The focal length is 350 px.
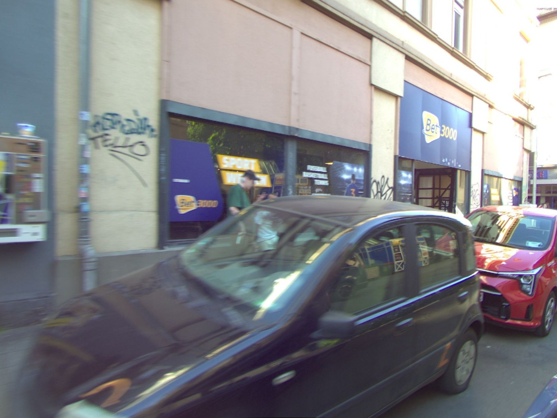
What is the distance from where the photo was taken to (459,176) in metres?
11.4

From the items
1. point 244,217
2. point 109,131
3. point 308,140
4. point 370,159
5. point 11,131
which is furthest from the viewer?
point 370,159

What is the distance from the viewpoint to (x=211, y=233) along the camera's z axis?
2614 millimetres

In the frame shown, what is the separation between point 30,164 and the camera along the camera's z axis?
138 inches

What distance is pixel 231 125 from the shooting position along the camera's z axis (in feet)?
17.6

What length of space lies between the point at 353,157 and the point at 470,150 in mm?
5578

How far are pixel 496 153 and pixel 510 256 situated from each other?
1034 centimetres

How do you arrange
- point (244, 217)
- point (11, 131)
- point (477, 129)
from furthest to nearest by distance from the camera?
1. point (477, 129)
2. point (11, 131)
3. point (244, 217)

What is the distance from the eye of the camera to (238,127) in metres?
5.52

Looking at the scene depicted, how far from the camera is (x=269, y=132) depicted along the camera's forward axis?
19.2 ft

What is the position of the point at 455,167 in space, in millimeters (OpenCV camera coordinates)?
(5687, -1280, 10915)

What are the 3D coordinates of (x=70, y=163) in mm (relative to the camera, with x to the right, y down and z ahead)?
(-2408, -509, 4061)

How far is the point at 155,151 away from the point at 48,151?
119 centimetres

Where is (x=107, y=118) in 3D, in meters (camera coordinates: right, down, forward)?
(-2.09, -1.07, 4.28)

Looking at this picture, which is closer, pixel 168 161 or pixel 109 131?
pixel 109 131

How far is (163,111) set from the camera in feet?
15.2

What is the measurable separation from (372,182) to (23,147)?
6265 mm

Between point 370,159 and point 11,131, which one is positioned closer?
point 11,131

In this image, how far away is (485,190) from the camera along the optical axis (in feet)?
40.3

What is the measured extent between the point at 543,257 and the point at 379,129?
4.59m

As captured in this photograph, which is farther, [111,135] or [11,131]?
[111,135]

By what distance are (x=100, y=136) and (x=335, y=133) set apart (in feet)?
13.8

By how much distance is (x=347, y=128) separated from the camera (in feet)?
23.4
